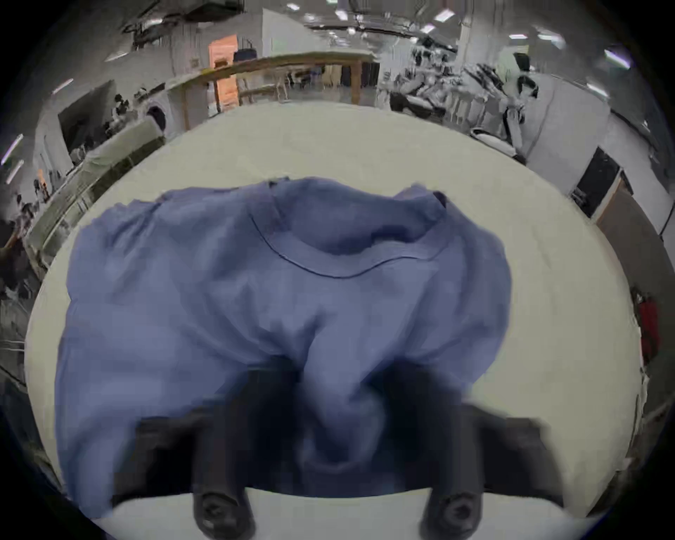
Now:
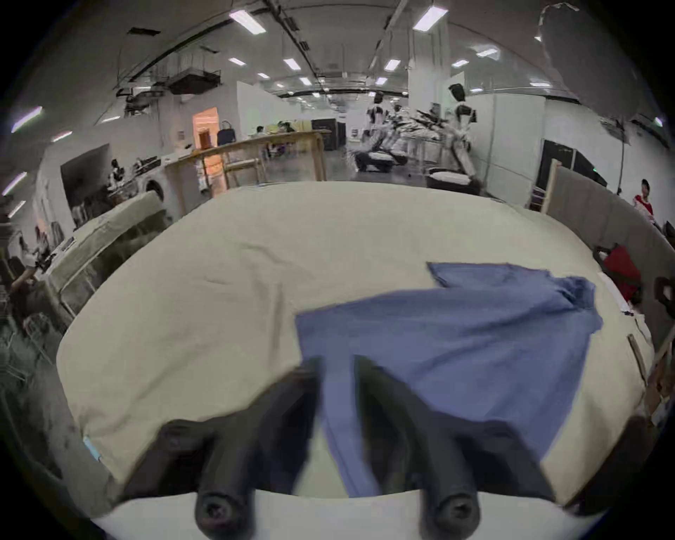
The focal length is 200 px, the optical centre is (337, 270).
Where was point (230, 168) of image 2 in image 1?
[246, 93]
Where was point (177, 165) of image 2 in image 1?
[184, 88]
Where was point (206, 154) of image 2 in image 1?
[220, 75]
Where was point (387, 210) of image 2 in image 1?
[465, 164]
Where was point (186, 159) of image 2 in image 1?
[195, 79]
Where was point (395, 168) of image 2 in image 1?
[432, 118]
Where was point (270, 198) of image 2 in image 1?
[298, 117]
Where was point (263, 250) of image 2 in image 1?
hidden
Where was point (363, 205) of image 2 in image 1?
[433, 149]
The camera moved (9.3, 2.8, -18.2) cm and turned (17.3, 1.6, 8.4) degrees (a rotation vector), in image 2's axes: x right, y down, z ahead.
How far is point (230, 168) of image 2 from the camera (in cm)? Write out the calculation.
Match in image 1: (246, 93)
Lens distortion: too large to triangulate
Depth ≈ 237.2 cm
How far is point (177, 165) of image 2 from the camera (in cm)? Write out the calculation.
Match in image 1: (184, 88)
Lens distortion: too large to triangulate
Depth ≈ 144.8 cm
